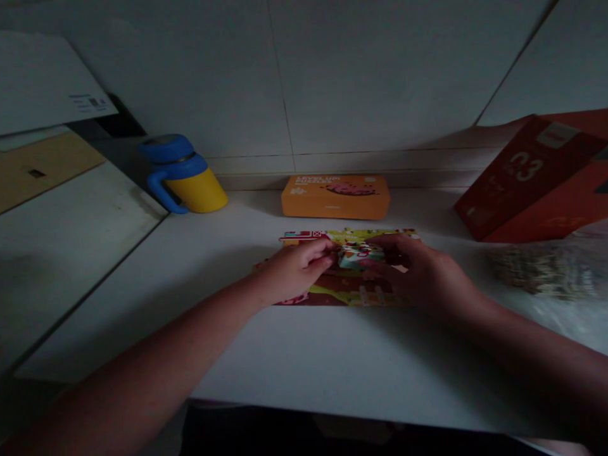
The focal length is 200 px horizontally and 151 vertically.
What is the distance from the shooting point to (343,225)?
16.20 inches

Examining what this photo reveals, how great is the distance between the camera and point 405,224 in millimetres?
408

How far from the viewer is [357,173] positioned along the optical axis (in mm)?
480

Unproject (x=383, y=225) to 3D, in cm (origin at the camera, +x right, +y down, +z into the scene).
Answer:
(16.7, -0.8, 40.7)

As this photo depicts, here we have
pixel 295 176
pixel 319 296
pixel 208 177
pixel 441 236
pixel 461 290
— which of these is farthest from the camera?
pixel 295 176

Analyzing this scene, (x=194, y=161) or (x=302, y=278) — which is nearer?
(x=302, y=278)

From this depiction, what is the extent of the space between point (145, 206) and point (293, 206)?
358mm

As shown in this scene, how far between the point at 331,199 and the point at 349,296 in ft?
0.79

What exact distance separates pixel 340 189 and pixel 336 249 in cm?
19.7

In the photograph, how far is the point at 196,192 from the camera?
0.43m

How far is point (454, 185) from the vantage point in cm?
47.4

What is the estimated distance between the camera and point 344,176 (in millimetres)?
466

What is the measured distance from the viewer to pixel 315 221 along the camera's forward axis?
426mm

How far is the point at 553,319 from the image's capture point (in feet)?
0.82

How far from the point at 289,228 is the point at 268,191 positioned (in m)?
0.18

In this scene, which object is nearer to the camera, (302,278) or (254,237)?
(302,278)

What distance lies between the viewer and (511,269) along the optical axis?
0.912ft

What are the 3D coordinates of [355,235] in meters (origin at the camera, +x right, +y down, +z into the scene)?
(0.104, 0.018, 0.389)

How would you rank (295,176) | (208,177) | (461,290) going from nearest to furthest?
1. (461,290)
2. (208,177)
3. (295,176)

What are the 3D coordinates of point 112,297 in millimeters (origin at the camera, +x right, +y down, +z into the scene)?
(-318, 152, 327)

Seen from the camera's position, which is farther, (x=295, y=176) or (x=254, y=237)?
(x=295, y=176)

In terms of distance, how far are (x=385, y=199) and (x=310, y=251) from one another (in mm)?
232

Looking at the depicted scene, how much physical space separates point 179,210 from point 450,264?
1.630 ft
